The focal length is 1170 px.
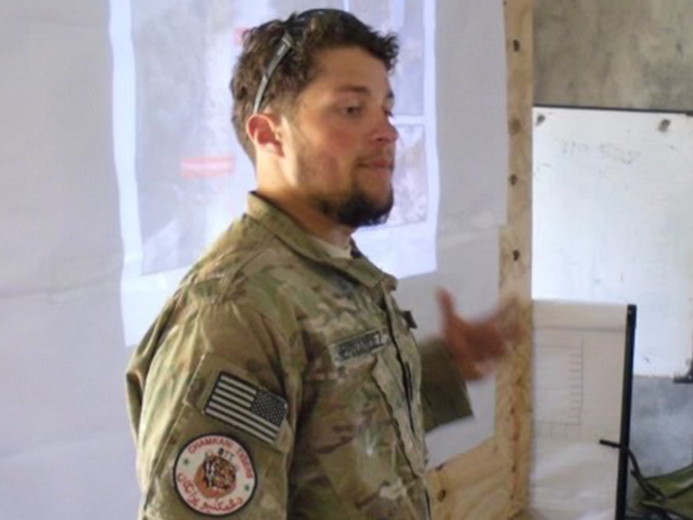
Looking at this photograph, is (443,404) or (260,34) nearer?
(260,34)

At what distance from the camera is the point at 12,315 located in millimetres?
1831

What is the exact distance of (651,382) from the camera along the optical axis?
170 inches

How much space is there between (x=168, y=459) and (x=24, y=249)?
0.69 metres

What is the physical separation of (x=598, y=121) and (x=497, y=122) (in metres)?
1.12

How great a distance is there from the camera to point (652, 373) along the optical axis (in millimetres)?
4056

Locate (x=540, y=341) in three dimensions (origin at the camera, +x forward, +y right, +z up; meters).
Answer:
(3.43, 0.57, -0.24)

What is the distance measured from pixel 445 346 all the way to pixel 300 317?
5.46ft

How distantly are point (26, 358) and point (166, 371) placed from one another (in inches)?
24.5

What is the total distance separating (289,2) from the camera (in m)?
2.34

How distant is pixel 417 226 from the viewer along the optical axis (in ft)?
9.13

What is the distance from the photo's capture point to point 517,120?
3.17 metres

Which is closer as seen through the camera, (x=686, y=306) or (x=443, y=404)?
(x=443, y=404)

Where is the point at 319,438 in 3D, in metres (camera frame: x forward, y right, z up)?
(1.39, -0.03, -0.21)

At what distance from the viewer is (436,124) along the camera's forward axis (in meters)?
2.85

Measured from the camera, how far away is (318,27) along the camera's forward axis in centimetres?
153

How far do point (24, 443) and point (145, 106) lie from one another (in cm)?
59

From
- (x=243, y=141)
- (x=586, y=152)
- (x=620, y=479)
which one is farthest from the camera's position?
(x=586, y=152)

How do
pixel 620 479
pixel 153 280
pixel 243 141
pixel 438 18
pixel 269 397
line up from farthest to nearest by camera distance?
pixel 620 479
pixel 438 18
pixel 153 280
pixel 243 141
pixel 269 397

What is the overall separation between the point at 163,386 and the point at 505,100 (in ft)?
6.55

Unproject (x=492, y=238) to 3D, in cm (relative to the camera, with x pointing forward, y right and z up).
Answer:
(309, 39, 6)

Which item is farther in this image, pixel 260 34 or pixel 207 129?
pixel 207 129

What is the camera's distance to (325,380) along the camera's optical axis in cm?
138
